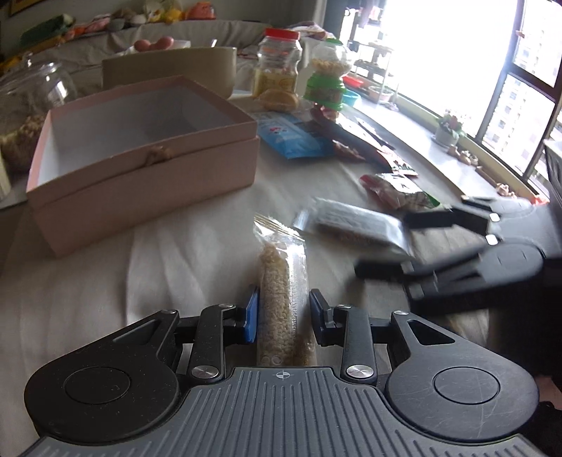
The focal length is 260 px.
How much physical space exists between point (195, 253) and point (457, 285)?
0.560ft

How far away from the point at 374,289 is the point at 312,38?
1.717 meters

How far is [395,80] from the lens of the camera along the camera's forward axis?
2.702m

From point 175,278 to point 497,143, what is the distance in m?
2.985

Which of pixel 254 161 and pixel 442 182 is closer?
pixel 254 161

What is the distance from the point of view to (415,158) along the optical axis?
38.0 centimetres

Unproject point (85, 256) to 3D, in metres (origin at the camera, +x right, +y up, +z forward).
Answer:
(-0.151, -0.019, 0.160)

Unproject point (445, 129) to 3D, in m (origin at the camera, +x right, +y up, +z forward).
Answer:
(1.624, 1.014, 2.076)

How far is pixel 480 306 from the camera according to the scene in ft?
0.344

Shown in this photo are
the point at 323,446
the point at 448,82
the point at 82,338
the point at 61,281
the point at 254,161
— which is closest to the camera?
the point at 323,446

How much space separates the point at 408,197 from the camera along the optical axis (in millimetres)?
252

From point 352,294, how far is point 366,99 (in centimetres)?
337.6

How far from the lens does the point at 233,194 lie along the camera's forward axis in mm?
240

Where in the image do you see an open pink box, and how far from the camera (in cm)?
[147, 165], 17.0 cm

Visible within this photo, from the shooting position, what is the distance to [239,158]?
0.218 meters

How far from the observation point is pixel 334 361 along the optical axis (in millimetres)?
137

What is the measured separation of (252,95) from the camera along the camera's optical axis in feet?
1.492

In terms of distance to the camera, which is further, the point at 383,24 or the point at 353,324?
the point at 383,24

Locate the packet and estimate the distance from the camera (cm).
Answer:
(351, 225), 21.4 cm

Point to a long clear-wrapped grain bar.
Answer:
(277, 299)
